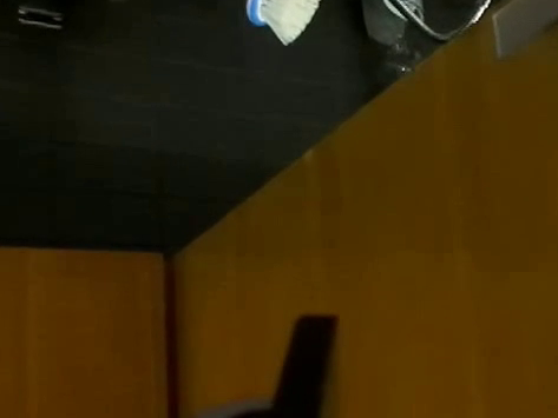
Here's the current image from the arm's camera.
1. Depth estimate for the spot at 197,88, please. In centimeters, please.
About 90.7cm from the camera.
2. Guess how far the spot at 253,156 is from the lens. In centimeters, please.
It's roughly 91.1cm from the lens.
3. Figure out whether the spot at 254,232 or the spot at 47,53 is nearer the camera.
The spot at 254,232 is nearer the lens.
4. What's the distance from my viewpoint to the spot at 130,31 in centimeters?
Somewhere near 89.6cm.
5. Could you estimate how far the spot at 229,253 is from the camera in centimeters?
44.7cm, roughly.
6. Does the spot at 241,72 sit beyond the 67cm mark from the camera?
yep
